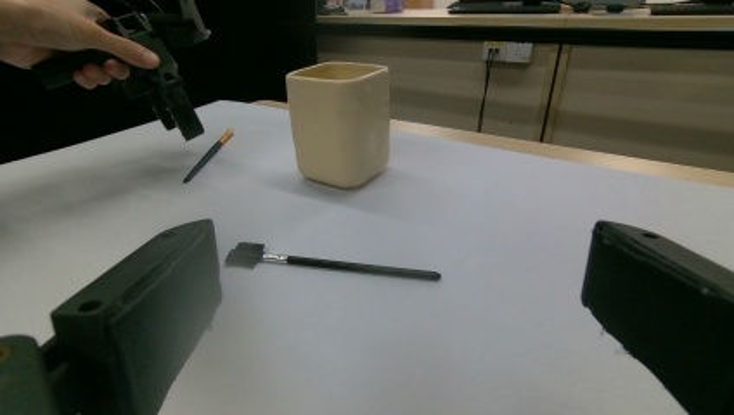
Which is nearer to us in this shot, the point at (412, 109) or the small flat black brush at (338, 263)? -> the small flat black brush at (338, 263)
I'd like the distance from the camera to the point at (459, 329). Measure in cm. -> 22.9 centimetres
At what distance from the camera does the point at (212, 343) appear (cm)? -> 22.6 centimetres
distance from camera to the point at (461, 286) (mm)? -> 261 millimetres
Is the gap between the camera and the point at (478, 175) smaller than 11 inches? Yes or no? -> no
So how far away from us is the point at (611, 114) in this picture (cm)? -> 134.0 centimetres
